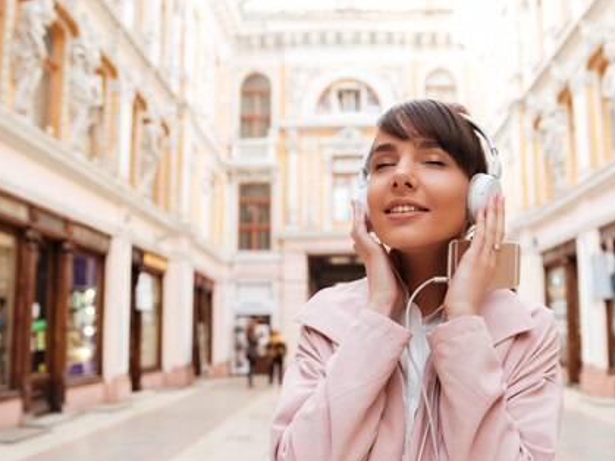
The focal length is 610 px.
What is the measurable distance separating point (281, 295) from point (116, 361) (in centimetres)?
1125

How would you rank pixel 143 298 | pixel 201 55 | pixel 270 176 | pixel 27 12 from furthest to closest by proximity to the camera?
pixel 270 176 > pixel 201 55 > pixel 143 298 > pixel 27 12

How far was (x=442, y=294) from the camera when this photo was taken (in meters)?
1.31

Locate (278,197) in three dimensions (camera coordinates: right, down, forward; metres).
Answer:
(-1.15, -1.32, 24.74)

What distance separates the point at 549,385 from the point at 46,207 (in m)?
10.2

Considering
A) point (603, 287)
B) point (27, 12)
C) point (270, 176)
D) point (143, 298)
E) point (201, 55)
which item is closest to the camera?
point (27, 12)

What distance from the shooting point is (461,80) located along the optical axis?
25018mm

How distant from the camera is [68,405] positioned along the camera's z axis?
10.9 meters

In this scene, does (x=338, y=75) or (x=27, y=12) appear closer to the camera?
(x=27, y=12)

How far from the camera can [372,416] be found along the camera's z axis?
1.10 metres

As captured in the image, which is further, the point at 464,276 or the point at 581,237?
the point at 581,237

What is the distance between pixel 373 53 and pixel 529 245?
12.1 m

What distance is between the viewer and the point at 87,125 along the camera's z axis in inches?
469

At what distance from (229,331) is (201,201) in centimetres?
540

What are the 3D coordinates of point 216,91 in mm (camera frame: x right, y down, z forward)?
(-3300, -5090, 23046)

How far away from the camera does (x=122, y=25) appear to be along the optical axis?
43.3 feet

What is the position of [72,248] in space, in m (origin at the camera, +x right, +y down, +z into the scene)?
(-4.16, 0.34, 11.32)

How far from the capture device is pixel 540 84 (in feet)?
52.9

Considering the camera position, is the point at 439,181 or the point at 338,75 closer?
the point at 439,181

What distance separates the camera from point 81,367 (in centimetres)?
1190

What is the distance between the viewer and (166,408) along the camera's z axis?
11.8 metres

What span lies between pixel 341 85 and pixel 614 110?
48.5 feet

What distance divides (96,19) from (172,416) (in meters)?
7.75
